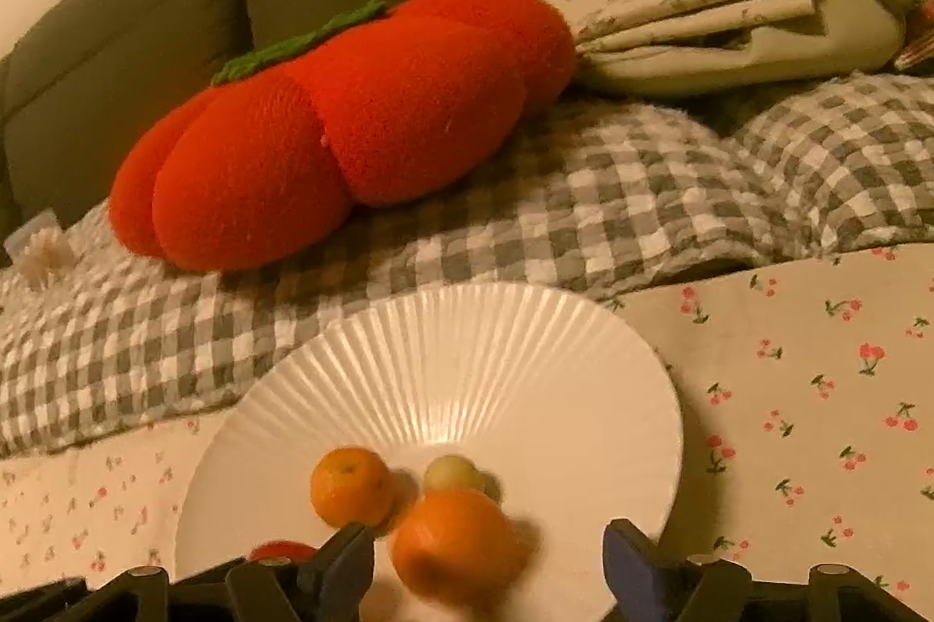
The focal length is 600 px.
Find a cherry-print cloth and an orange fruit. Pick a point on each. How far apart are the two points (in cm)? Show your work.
Cherry-print cloth: at (880, 416), depth ≈ 20.9 cm
Orange fruit: at (353, 485), depth ≈ 23.3 cm
Difference across the image ≈ 21.8 cm
Depth difference = 23.3 − 20.9 = 2.4 cm
Total distance = √(difference across the image² + depth difference²) = √(21.8² + 2.4²) = 21.9 cm
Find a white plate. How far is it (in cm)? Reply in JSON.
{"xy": [526, 380], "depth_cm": 26.1}
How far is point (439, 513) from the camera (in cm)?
19.9
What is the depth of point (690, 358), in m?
0.264
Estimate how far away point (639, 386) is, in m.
0.218
